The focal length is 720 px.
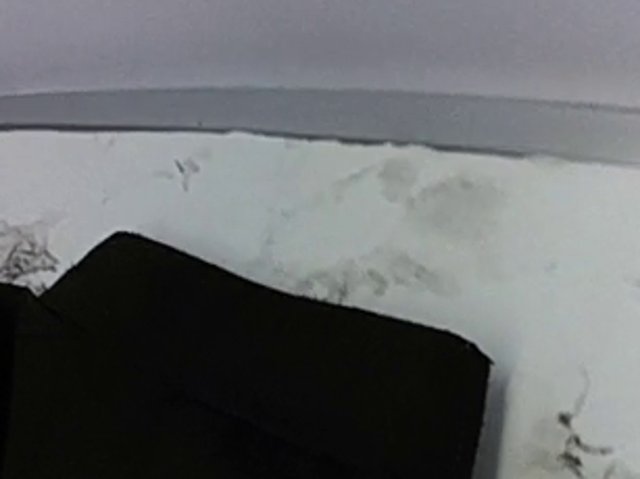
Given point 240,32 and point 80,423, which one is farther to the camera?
point 240,32

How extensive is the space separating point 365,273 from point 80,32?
0.187 metres

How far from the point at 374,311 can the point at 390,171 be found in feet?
0.164

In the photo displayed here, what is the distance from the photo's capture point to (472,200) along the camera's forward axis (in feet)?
0.657

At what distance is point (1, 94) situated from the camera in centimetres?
40.3

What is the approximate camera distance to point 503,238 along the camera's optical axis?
0.189 metres

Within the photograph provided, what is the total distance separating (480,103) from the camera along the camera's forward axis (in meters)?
0.224

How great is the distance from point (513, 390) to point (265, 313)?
0.244 ft

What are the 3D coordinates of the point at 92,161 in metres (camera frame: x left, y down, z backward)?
(0.099, -0.035, -0.302)

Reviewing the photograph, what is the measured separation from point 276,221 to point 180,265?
0.034 meters

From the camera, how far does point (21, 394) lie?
9.08 inches

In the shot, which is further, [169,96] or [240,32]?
[169,96]

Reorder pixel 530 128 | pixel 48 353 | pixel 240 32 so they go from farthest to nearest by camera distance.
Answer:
pixel 240 32
pixel 48 353
pixel 530 128

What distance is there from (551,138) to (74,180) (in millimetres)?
201

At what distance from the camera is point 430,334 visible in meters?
0.178

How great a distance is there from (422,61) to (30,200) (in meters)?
0.190

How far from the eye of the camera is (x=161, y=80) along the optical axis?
31.3 centimetres

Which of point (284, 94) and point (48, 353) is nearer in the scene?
point (48, 353)

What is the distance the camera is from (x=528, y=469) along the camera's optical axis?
154 millimetres

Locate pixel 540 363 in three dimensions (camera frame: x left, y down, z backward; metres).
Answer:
(-0.053, 0.030, -0.166)

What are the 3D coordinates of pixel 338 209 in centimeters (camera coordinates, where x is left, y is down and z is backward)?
(-0.6, -0.9, -22.2)

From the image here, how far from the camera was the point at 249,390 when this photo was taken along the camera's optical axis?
0.193m

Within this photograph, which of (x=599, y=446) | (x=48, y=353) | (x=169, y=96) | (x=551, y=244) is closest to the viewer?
(x=599, y=446)
